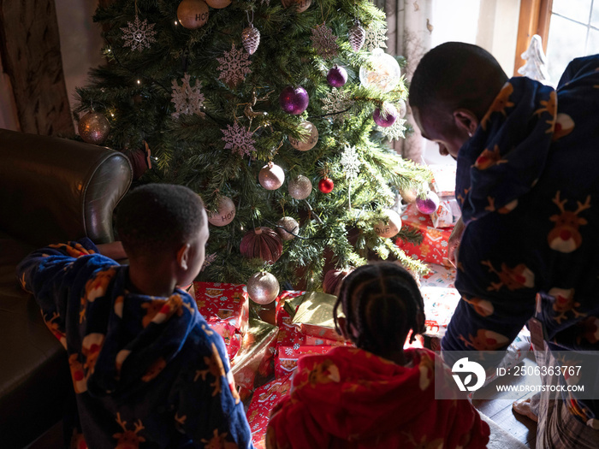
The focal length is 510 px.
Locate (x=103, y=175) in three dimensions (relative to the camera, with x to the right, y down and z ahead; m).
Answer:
(-0.56, -0.14, 1.45)

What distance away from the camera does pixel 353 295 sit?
0.87 meters

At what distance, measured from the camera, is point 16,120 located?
267 cm

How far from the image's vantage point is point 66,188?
1453mm

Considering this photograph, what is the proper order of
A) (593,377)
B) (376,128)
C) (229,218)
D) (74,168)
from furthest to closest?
(376,128), (229,218), (74,168), (593,377)

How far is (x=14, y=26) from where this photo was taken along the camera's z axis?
2.47 meters

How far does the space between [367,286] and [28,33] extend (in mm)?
2440

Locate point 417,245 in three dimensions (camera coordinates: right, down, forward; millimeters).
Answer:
(537, 94, 2332)

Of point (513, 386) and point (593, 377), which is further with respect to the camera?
point (513, 386)

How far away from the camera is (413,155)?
2.50m

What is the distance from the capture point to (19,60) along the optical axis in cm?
254

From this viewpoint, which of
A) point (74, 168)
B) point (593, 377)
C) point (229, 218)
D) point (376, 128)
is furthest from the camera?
point (376, 128)

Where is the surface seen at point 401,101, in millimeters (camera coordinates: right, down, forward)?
(385, -464, 1922)

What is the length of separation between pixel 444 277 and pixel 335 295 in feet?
1.99

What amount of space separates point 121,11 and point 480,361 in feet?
5.12

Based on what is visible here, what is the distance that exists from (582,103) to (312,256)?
134cm

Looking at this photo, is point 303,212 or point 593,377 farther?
point 303,212

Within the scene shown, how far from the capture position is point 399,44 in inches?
92.1

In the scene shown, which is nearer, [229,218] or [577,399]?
[577,399]

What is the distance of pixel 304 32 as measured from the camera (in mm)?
1715

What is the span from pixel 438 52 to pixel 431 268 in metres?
1.53

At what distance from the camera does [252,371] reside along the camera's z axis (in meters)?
1.78

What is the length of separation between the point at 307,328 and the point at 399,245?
767mm
